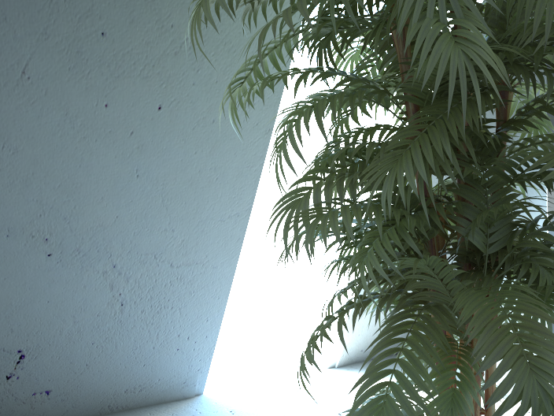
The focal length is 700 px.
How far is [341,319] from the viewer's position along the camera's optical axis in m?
1.46

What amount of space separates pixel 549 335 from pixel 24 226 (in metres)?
1.68

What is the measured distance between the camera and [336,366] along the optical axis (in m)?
3.50

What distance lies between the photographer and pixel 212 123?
2.23 meters

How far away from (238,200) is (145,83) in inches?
24.2

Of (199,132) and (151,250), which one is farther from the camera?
(151,250)

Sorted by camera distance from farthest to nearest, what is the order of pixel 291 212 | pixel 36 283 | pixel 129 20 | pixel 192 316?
pixel 192 316 > pixel 36 283 > pixel 129 20 > pixel 291 212

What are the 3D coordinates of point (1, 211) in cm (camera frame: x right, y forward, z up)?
(-84, 213, -1)

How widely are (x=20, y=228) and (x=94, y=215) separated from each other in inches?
9.1

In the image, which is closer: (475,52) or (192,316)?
(475,52)

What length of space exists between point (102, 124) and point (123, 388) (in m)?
1.34

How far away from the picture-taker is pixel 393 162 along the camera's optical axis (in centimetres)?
120

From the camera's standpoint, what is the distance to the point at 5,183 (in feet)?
6.81

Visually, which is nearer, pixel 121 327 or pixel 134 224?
pixel 134 224

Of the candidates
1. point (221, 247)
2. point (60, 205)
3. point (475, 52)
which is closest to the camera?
point (475, 52)

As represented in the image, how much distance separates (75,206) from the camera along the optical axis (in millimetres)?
2230

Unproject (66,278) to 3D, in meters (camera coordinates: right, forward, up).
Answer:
(-0.73, 2.41, -0.24)

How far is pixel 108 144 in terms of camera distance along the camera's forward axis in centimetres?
213

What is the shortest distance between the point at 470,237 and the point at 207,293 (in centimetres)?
160

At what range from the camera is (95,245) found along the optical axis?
237cm

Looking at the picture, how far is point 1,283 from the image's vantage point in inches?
91.0

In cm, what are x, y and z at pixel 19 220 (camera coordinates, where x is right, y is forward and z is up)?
(-80, 218, -4)

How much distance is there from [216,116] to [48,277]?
80 cm
